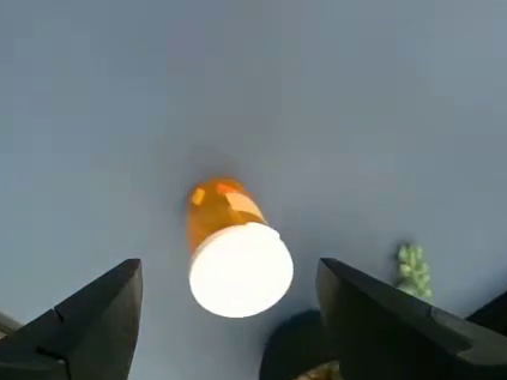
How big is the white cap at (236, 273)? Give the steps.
Physical size ≈ 4.5 cm
Opposite edges: (193, 295), (286, 248)
Size in the image = √((286 − 193)² + (295 − 248)²) = 104 px
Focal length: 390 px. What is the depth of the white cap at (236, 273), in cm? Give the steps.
Distance from the camera = focal length × physical size ÷ size in the image = 390 × 4.5 ÷ 104 = 16.9 cm
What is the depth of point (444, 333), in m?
0.067
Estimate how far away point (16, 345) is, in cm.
6.1
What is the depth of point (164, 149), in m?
0.206
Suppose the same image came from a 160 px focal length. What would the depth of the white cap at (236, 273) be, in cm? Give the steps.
Distance from the camera = focal length × physical size ÷ size in the image = 160 × 4.5 ÷ 104 = 6.9 cm
